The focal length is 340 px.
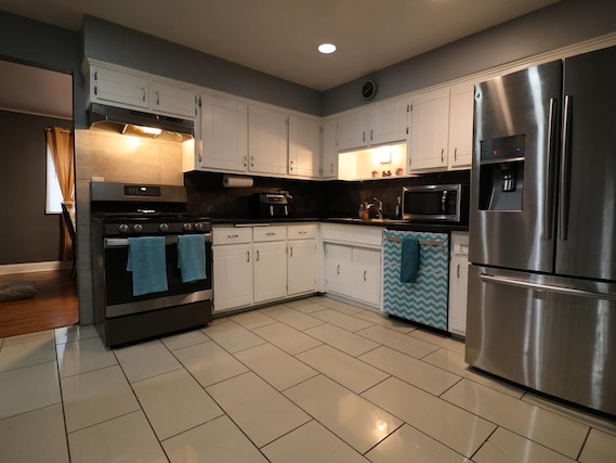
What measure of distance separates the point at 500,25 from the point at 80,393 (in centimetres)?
382

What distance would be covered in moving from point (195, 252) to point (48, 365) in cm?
119

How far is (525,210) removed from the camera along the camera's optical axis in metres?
1.89

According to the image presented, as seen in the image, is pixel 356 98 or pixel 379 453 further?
pixel 356 98

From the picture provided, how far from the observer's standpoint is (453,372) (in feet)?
7.07

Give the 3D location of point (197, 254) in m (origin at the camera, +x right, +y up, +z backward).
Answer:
(-0.91, -0.19, -2.85)

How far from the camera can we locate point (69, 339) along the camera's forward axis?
2736mm

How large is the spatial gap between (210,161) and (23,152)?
4.06 m

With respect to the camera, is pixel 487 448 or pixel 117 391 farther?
pixel 117 391

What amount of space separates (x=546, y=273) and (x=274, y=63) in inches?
119

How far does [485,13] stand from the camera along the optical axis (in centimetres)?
248

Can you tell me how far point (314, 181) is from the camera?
14.9 ft

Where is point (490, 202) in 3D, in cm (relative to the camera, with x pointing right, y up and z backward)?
(118, 19, -214)

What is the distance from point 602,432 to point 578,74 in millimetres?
1773

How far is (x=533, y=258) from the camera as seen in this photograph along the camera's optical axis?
1877mm

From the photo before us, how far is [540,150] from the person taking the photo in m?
1.82

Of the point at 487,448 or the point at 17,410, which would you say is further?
the point at 17,410

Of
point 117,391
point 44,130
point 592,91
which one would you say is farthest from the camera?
point 44,130

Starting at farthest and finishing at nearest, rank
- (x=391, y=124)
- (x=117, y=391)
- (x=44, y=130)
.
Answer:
1. (x=44, y=130)
2. (x=391, y=124)
3. (x=117, y=391)

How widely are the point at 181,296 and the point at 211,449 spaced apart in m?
1.53

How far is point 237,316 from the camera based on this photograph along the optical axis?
3.33 meters

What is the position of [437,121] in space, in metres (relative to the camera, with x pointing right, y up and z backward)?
(1.17, 0.98, -3.01)

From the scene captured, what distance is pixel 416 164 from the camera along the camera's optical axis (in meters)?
3.18
